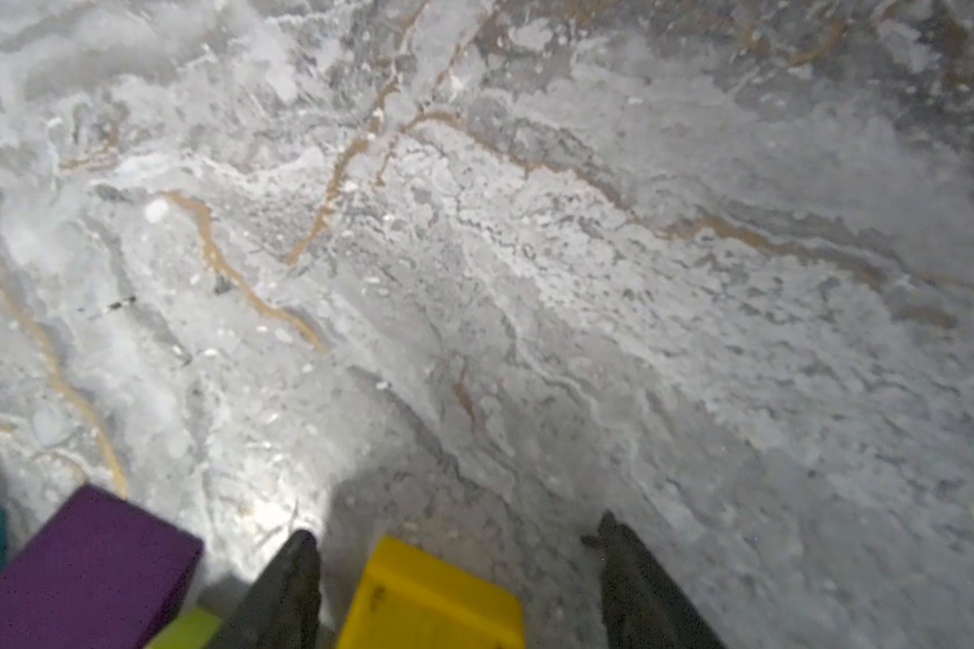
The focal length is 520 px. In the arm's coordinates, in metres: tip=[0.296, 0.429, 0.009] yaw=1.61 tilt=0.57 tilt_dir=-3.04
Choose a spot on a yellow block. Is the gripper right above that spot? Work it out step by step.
Yellow block: at (426, 639)
Spot straight below the gripper: (465, 560)
Offset right in the picture ≈ -0.005 m
Offset up in the picture ≈ -0.006 m
Picture right, in the arm's axes = (cos(yaw), sin(yaw)) = (cos(1.61), sin(1.61)) = (-0.039, 0.999)
Picture up, in the arm's axes = (-sin(yaw), cos(yaw)) = (-0.999, -0.039)
Move = offset right · picture right + offset up · picture up = -0.005 · (-0.039, 0.999) + (-0.006) · (-0.999, -0.039) = (0.006, -0.005) m
Goal = tip + move = (0.296, 0.429) + (0.006, -0.005) = (0.302, 0.424) m
Length of the move = √(0.006² + (-0.005)²) = 0.008 m
Lined up (within 0.02 m)? 0.008 < 0.02, so yes
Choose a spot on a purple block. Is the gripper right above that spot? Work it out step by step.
Purple block: at (47, 622)
Spot straight below the gripper: (465, 560)
Offset right in the picture ≈ -0.067 m
Offset up in the picture ≈ -0.006 m
Picture right, in the arm's axes = (cos(yaw), sin(yaw)) = (cos(1.61), sin(1.61)) = (-0.039, 0.999)
Picture up, in the arm's axes = (-sin(yaw), cos(yaw)) = (-0.999, -0.039)
Move = offset right · picture right + offset up · picture up = -0.067 · (-0.039, 0.999) + (-0.006) · (-0.999, -0.039) = (0.009, -0.067) m
Goal = tip + move = (0.296, 0.429) + (0.009, -0.067) = (0.305, 0.362) m
Length of the move = √(0.009² + (-0.067)²) = 0.068 m
Lined up (within 0.02 m)? 0.068 ≥ 0.02, so no
